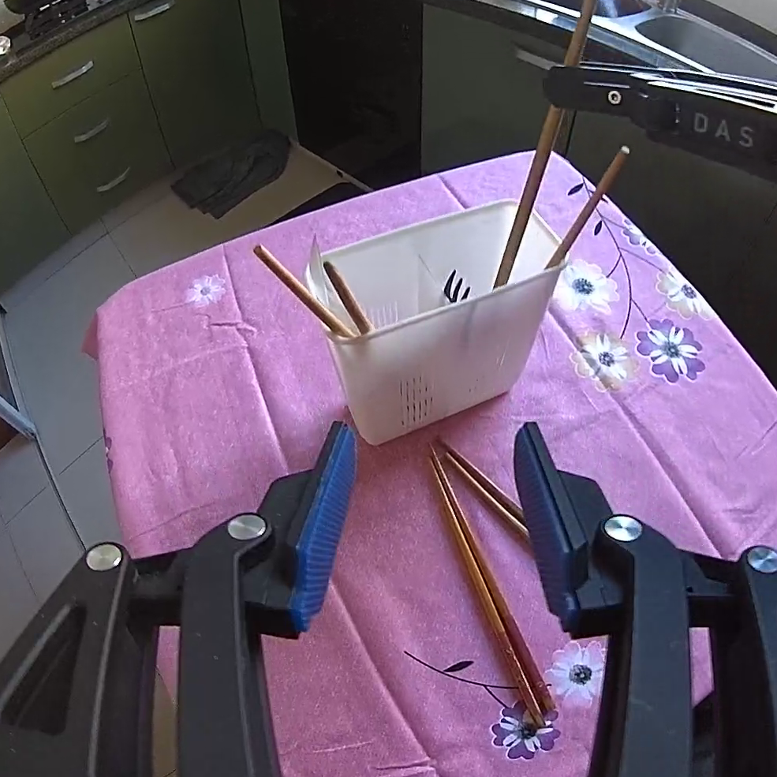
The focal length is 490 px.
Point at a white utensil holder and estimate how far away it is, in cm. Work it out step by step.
Pixel: (431, 357)
Edge pixels: (332, 353), (558, 277)
Apparent size = √((558 − 332)² + (353 − 277)²) = 238 px
Physical size ≈ 13.3 cm
Depth = focal length × physical size ÷ apparent size = 490 × 13.3 ÷ 238 = 27.4 cm
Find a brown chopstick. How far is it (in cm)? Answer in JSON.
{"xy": [483, 485], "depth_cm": 34.7}
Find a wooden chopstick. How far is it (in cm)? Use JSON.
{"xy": [317, 308], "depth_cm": 21.7}
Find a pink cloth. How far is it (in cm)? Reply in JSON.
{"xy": [221, 393], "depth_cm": 38.6}
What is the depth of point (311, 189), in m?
1.653
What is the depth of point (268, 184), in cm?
166.7
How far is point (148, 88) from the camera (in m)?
1.300
